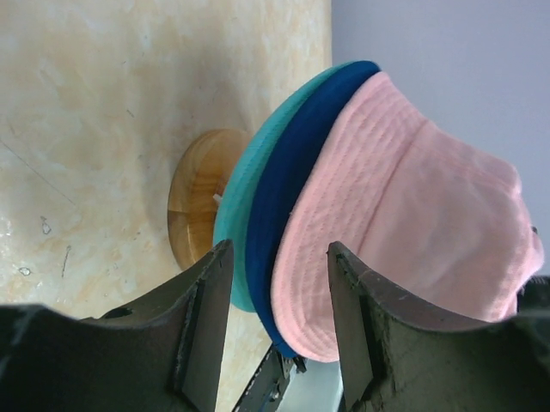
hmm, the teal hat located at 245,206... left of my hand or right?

From the hand's current position, the teal hat located at 245,206 is to the left.

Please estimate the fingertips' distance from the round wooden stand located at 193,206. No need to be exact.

Straight-line range from the fingertips to the round wooden stand located at 193,206: 0.14 meters.

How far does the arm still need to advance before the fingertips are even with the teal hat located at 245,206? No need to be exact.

Moving straight along its axis, the tool tip reaches the level of the teal hat located at 245,206 after 0.05 meters.

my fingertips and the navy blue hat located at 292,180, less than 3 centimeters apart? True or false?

False

